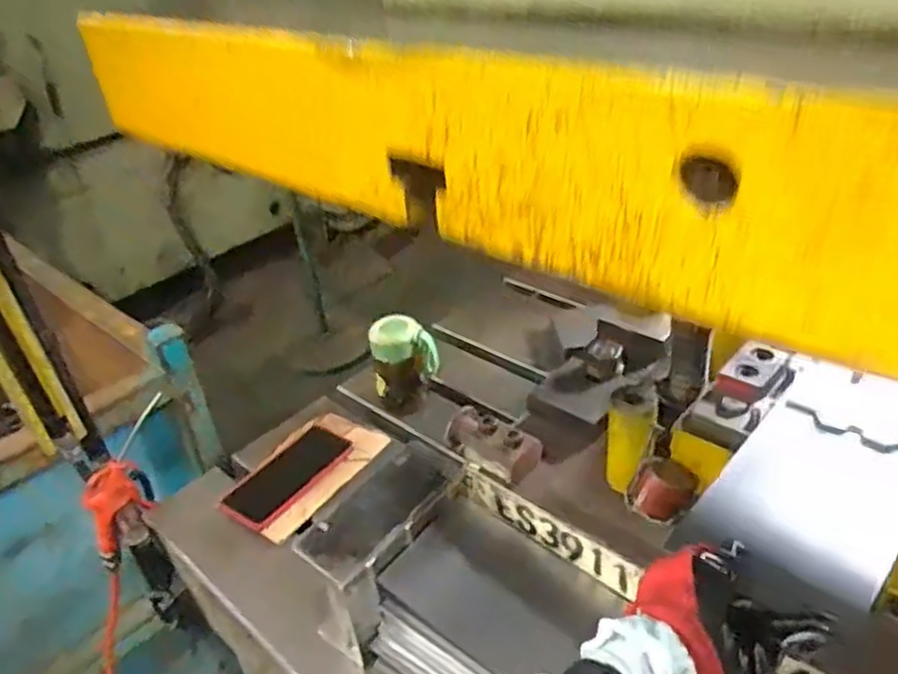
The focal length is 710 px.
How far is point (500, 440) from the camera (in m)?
0.66
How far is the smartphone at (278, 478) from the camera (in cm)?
88.2
